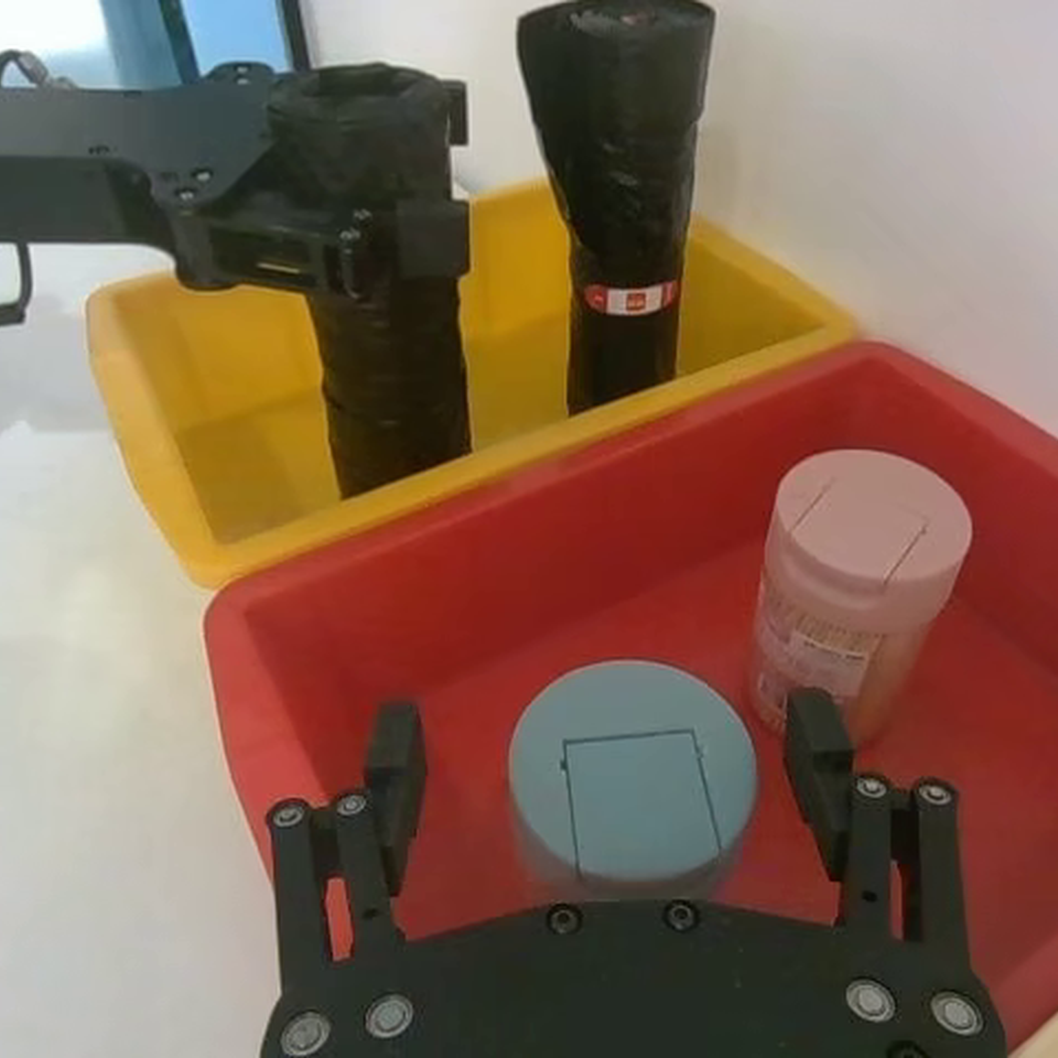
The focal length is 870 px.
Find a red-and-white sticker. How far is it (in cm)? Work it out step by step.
Location: (607, 298)
Opposite edges: (587, 300), (675, 298)
Apparent size = √((675 - 587)² + (300 - 298)²) = 88 px
Actual size ≈ 3.3 cm
Distance = focal length × actual size / apparent size = 870 × 3.3 / 88 = 32.6 cm
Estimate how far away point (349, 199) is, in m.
0.217
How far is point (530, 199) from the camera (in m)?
0.403
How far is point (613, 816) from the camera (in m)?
0.157
